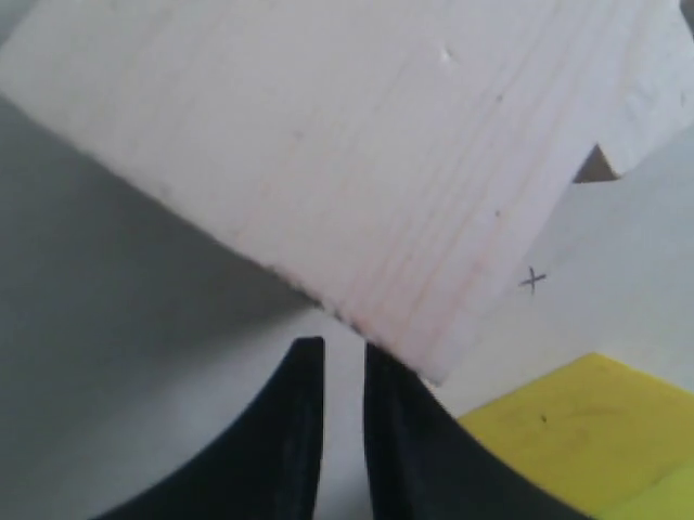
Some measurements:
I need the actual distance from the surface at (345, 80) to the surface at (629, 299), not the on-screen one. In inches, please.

6.2 in.

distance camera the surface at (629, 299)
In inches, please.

7.6 in.

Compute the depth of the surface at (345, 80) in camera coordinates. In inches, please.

3.1 in.

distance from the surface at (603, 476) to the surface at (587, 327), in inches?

2.6 in.

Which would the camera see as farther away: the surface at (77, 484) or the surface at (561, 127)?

The surface at (77, 484).

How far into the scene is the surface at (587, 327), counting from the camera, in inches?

7.4 in.

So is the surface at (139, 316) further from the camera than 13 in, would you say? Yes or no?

No.

